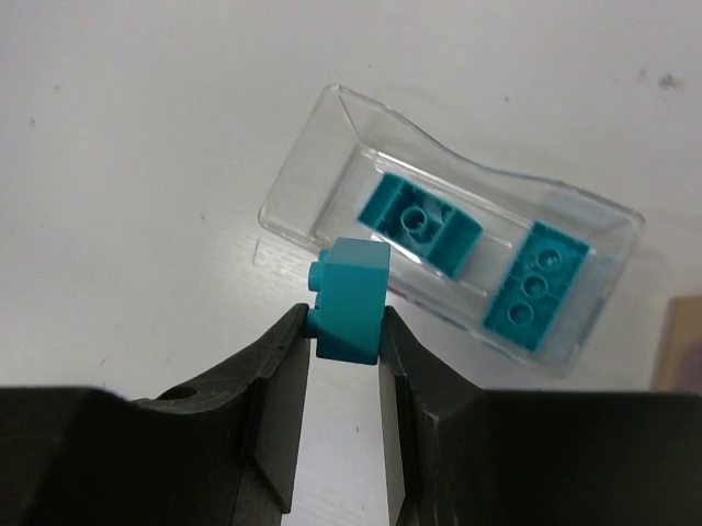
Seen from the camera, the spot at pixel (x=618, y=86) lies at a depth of 24.9 cm.
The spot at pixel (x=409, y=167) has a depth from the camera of 26.6 cm.
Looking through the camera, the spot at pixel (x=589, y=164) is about 24.6 cm away.
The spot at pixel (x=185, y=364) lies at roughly 28.0 cm from the camera.
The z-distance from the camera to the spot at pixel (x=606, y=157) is 24.5 cm.
